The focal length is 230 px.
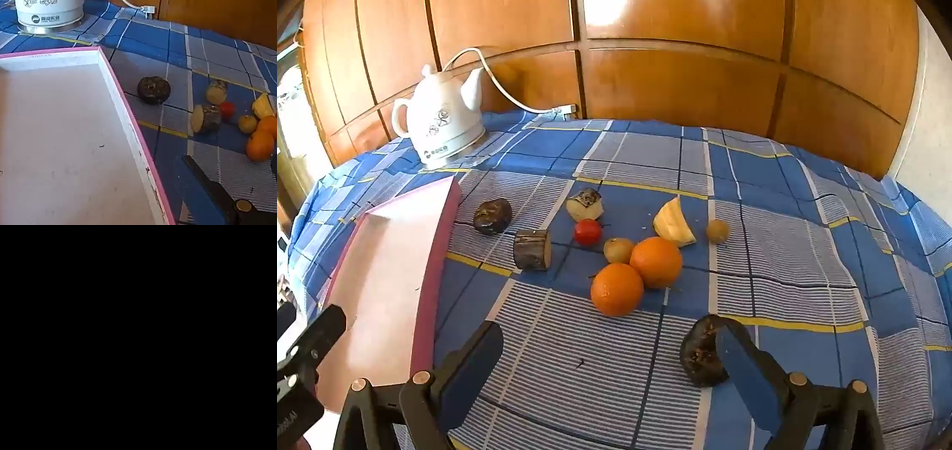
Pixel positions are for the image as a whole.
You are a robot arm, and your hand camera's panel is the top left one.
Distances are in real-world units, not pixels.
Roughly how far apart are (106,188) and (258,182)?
18.2cm

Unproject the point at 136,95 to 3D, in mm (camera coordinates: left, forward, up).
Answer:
(2, 306, 23)

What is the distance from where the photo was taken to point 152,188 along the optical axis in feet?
0.626

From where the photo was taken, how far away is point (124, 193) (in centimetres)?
19.8

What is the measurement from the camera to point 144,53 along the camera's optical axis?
39.0cm

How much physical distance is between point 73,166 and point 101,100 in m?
0.100

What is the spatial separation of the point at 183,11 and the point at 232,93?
29.4cm

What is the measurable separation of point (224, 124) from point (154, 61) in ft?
0.521

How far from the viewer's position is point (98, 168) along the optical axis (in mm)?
210

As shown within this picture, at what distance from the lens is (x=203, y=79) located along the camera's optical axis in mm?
370

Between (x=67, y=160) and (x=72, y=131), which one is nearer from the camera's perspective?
(x=67, y=160)

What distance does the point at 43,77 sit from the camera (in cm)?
29.2

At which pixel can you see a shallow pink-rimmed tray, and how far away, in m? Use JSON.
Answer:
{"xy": [107, 70], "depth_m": 0.289}

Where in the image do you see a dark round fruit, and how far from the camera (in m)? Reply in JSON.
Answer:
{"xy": [153, 90], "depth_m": 0.290}

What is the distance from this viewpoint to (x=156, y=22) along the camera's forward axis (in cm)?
51.5

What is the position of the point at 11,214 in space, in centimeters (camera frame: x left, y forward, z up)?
(10.1, 15.6, -9.1)

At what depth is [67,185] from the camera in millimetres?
191

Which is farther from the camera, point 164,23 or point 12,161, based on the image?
point 164,23

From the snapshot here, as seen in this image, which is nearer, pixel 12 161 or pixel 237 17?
pixel 12 161
